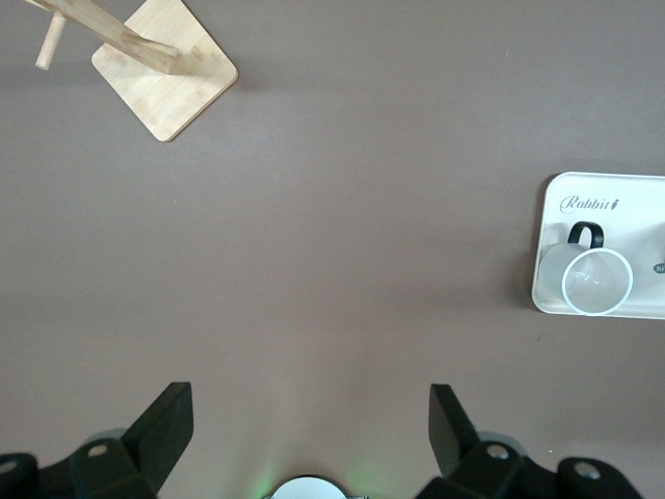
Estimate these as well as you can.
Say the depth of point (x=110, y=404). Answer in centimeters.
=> about 69.9 cm
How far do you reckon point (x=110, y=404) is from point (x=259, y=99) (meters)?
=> about 0.578 m
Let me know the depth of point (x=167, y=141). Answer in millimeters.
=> about 616 mm
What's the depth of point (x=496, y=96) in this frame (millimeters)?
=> about 591 mm
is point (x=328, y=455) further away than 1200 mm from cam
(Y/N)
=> N
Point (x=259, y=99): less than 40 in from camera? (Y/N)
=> Y
